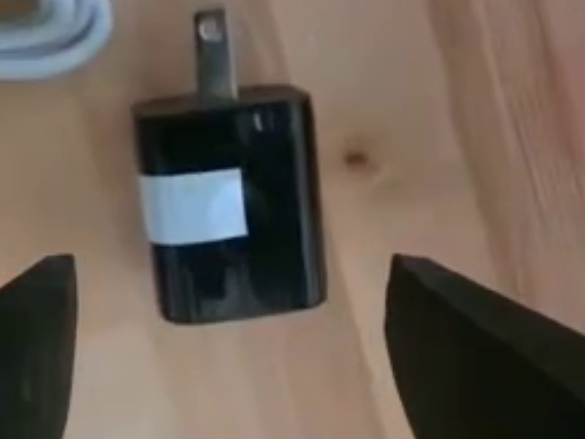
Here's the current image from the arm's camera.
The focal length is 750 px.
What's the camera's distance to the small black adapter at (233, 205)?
About 144 millimeters
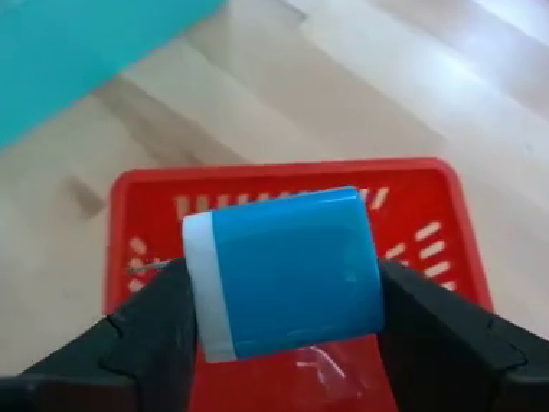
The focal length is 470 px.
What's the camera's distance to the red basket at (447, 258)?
About 159 millimeters
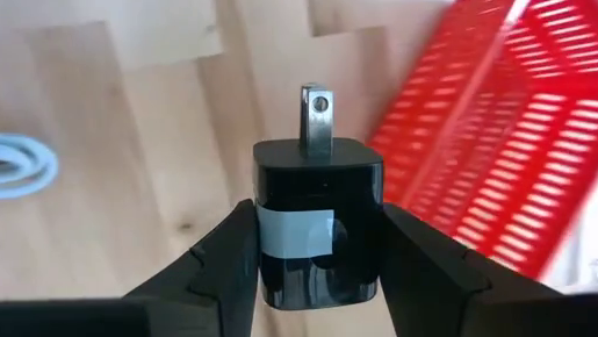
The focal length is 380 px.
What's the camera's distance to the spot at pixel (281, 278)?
About 93 millimeters
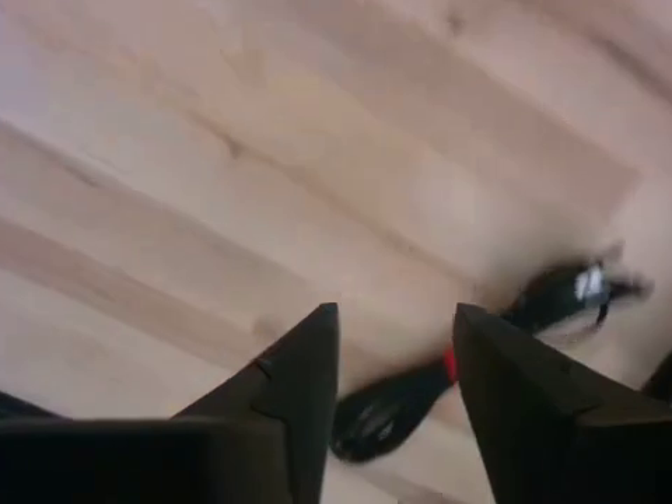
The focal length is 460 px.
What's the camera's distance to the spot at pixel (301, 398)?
About 65 millimeters
